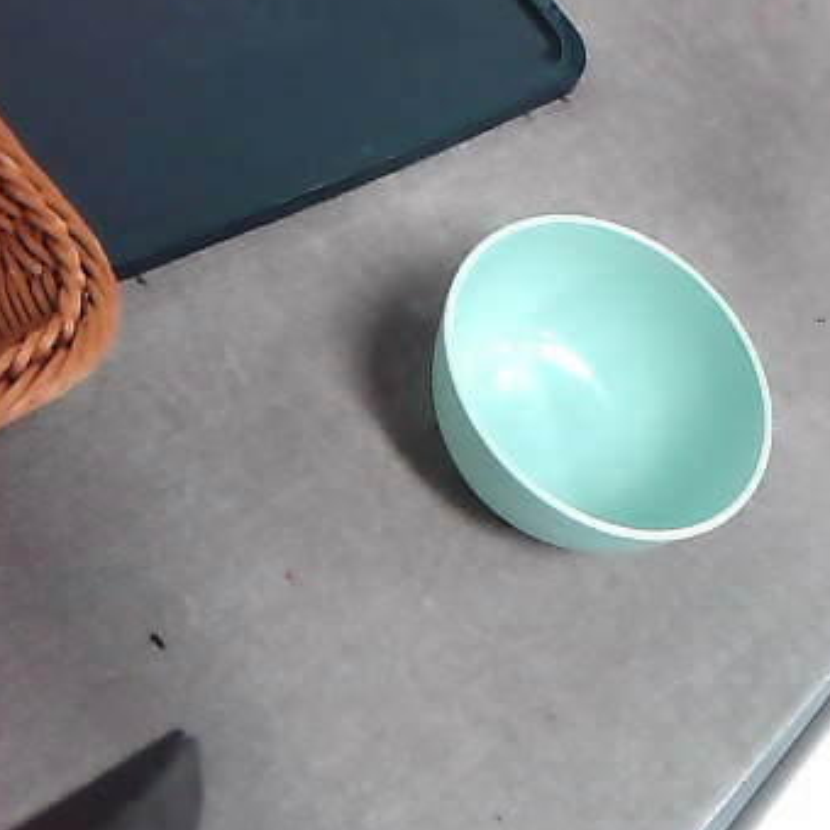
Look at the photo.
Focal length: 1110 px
| the bowl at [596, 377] offset from the jaw tips along pointing direction | 30.5 cm |
| lens-to-dark tray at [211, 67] distance | 40.6 cm |
| Aim at the dark tray image vertical direction | up |
| the dark tray sideways correction | 12.0 cm left |
| the bowl left or right of hand | right |
